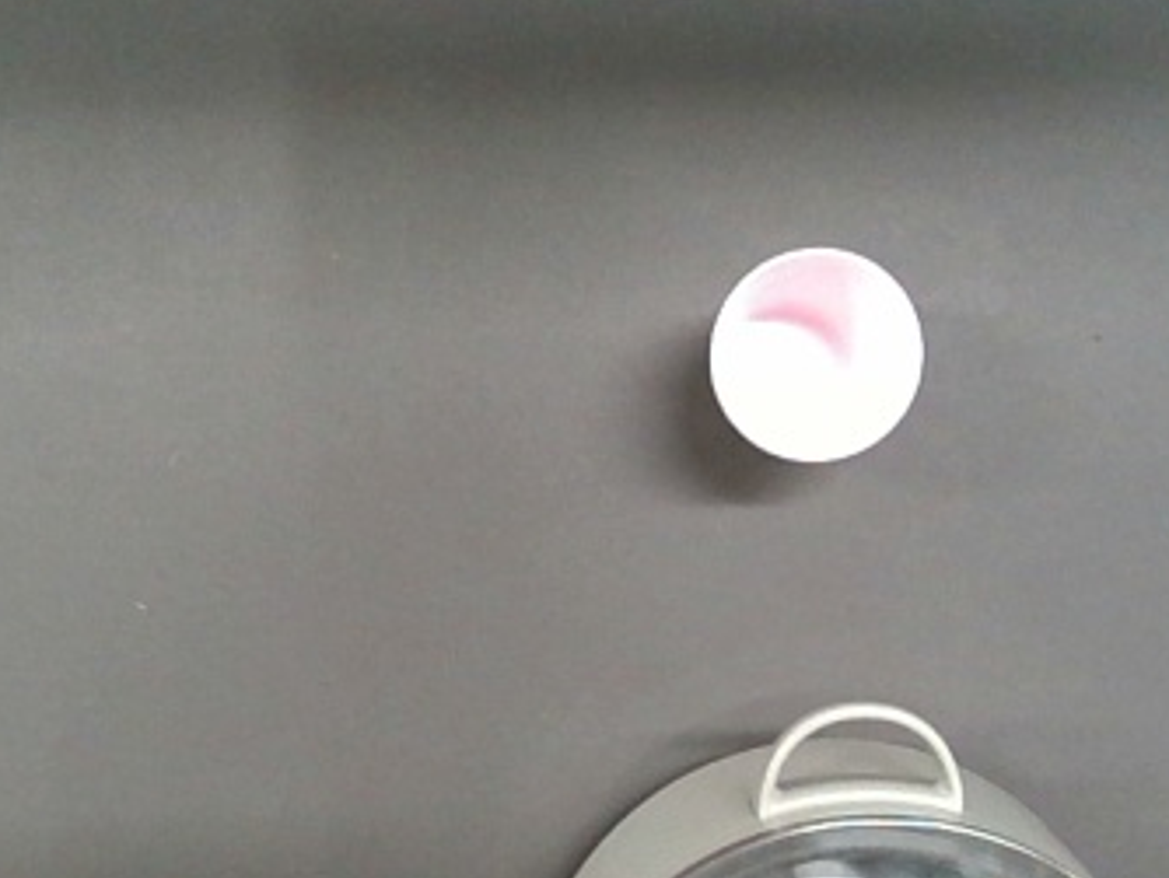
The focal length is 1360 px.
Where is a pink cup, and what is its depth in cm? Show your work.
Location: (820, 358)
Edges: (815, 250), (815, 463)
Size in pixels = 463 - 250 = 213 px
Actual size ≈ 8.1 cm
Depth = focal length · actual size / size in pixels = 1360 · 8.1 / 213 = 51.7 cm
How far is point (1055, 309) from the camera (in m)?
0.570
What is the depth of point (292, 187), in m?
0.566
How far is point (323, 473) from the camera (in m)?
0.581
